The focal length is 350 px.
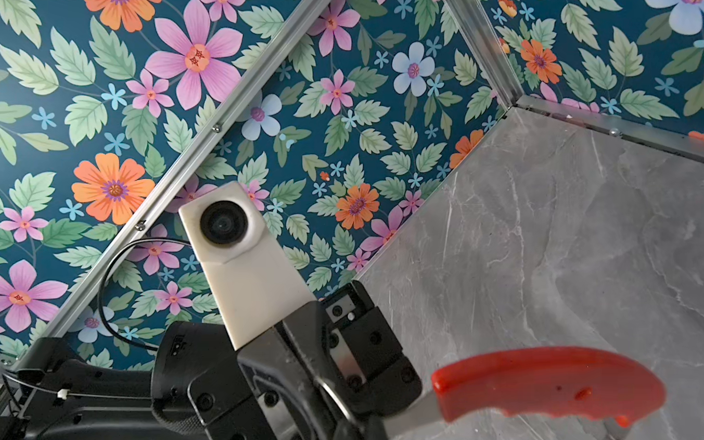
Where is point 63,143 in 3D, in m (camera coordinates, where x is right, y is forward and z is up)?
(-0.450, 0.562, 0.110)

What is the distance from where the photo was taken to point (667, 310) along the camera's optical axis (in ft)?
1.185

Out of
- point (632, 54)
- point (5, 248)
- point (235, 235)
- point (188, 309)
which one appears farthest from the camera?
point (188, 309)

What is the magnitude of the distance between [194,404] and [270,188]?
1.823ft

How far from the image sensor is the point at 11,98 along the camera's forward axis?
522mm

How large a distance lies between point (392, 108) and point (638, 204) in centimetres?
42.7

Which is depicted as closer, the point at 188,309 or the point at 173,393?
the point at 173,393

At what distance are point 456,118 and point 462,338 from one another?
44.1 cm

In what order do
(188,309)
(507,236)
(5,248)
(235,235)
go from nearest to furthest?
(235,235) → (507,236) → (5,248) → (188,309)

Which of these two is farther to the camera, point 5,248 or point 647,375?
point 5,248

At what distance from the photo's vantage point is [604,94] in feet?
1.744

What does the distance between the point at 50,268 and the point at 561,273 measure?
32.70 inches

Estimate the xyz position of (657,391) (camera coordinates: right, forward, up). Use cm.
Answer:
(11.1, 12.3, -5.9)

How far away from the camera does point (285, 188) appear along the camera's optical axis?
70.2 cm

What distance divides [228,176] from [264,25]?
246 mm

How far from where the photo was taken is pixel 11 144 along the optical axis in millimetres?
543

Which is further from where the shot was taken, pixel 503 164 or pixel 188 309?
pixel 188 309

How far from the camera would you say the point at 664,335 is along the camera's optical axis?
0.352 m

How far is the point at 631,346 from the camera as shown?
365 millimetres

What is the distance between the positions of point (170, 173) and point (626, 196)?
67.5 cm

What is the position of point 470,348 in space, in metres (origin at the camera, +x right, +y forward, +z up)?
(0.170, 0.490, -0.172)

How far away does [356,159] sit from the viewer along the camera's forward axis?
722 millimetres

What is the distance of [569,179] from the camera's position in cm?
52.6
